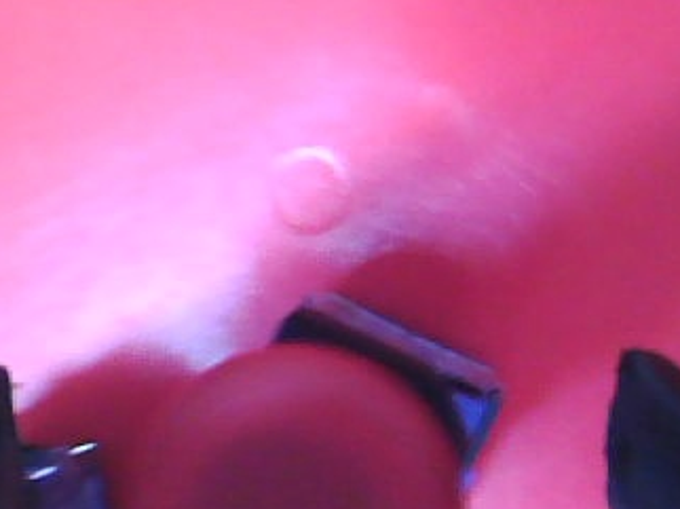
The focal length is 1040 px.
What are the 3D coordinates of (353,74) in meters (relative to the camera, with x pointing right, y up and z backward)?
(0.003, 0.033, -0.189)

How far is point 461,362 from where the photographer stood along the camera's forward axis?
18.4 cm

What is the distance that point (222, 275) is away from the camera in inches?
7.68

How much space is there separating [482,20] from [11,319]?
106 millimetres

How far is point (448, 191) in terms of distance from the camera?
0.617 ft

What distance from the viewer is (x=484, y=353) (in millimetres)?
189

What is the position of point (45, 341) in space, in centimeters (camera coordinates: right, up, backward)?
(-5.7, -1.6, -20.1)

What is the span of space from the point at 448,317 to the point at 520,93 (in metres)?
0.042

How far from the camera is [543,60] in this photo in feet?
0.604

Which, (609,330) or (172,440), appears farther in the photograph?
(609,330)

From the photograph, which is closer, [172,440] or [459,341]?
[172,440]

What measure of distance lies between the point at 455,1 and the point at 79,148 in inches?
3.01

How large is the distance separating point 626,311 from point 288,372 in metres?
0.088

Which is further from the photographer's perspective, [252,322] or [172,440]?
[252,322]

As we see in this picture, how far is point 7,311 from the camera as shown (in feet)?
0.662

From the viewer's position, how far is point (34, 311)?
0.201 meters

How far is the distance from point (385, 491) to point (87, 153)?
0.354 feet

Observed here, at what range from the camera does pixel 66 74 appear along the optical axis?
19.7 centimetres

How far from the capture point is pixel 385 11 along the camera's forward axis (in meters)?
0.187

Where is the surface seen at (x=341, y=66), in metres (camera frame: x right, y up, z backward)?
(0.000, 0.035, -0.189)

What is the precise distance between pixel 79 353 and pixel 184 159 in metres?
0.042
